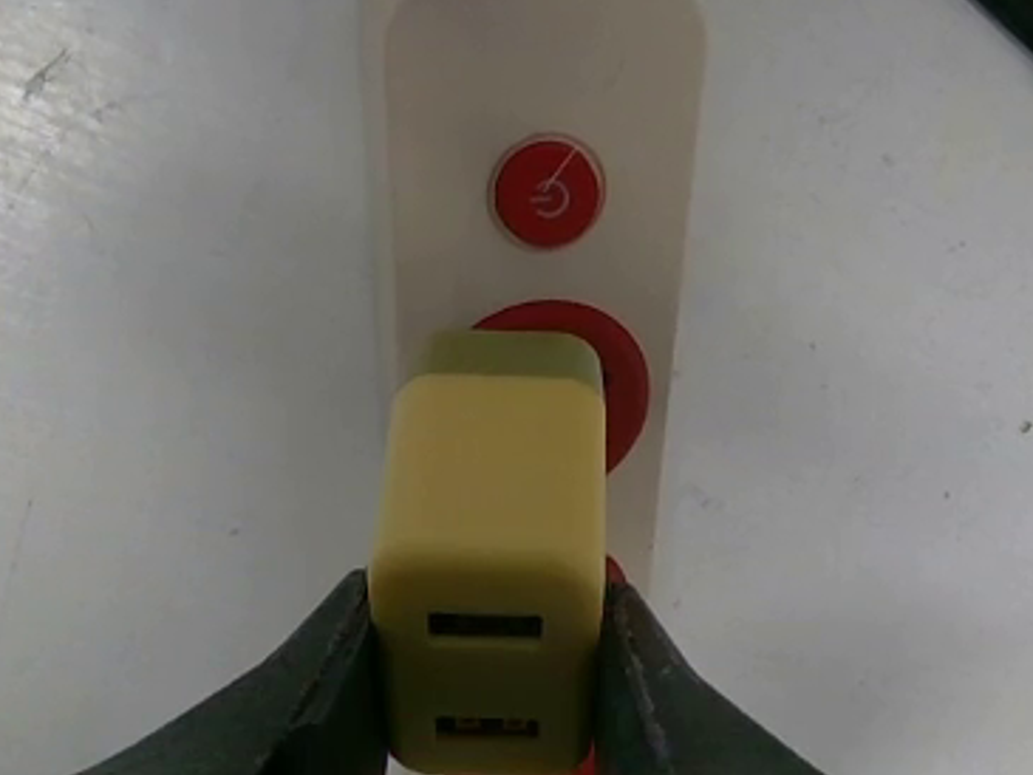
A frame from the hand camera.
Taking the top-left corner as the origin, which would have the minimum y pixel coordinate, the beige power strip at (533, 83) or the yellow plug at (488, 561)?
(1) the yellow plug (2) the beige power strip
2

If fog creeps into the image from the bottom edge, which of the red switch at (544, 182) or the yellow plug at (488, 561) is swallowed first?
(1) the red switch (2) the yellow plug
2

